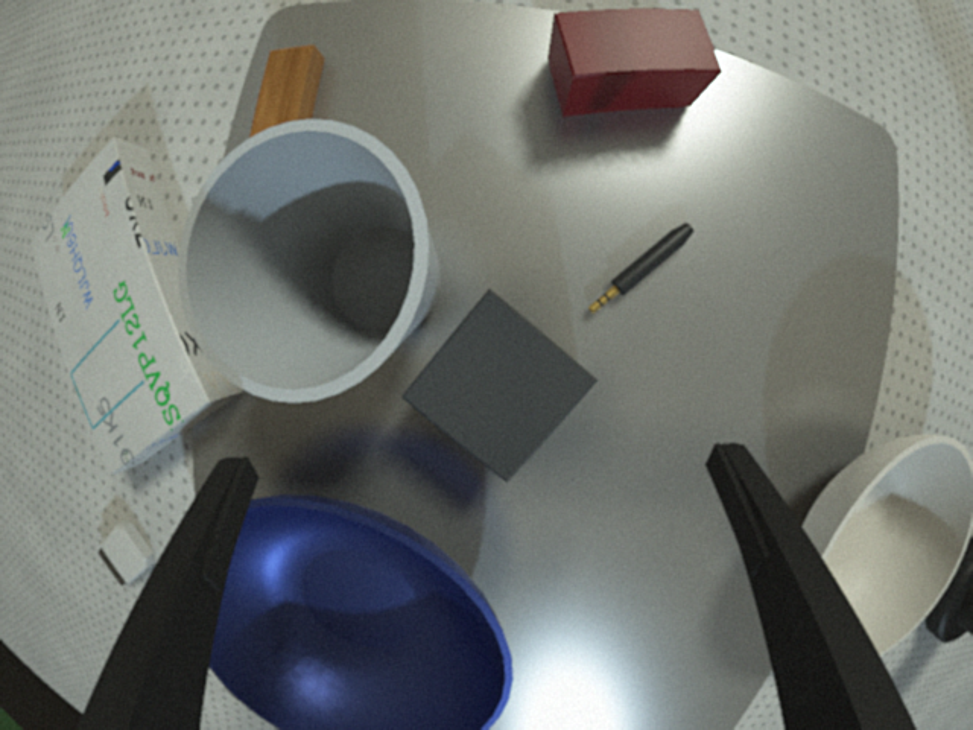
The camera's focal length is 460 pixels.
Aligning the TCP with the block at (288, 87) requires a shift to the left.
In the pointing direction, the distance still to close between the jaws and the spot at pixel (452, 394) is 39 mm.
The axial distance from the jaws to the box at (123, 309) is 79 mm.
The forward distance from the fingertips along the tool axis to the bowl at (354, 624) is 13 mm.
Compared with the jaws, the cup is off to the left.
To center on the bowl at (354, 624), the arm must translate left.
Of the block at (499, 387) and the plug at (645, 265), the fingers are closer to the block.
